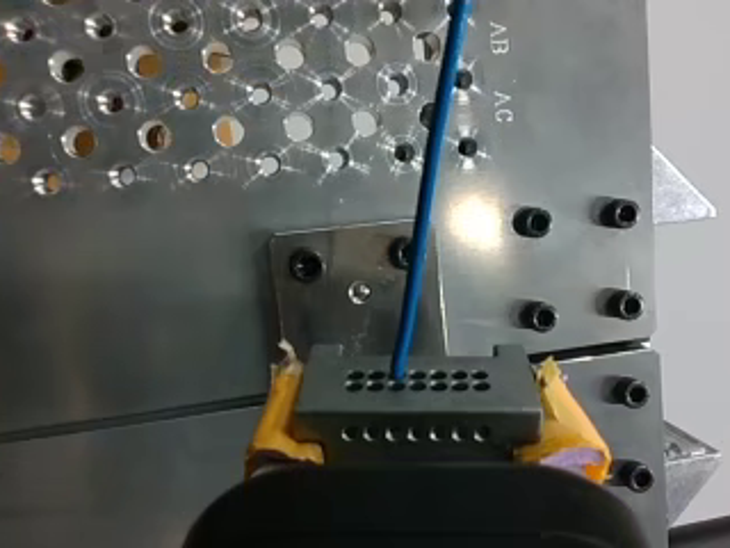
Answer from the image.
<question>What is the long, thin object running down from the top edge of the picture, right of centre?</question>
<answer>It is a blue cable or rod.</answer>
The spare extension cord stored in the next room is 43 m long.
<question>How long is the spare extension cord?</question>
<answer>43 m</answer>
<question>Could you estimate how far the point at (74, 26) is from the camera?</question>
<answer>About 0.193 m</answer>
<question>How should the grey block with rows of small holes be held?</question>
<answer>Firmly by its two short ends.</answer>
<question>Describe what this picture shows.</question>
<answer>A gripper with yellow-orange fingers holds a dark grey block with rows of small holes, with a thin blue cable or rod reaching it, above a metal surface with drilled holes and black bolts.</answer>
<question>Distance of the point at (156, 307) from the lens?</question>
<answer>About 0.203 m</answer>
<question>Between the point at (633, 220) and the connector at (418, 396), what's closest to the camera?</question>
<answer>The connector at (418, 396)</answer>
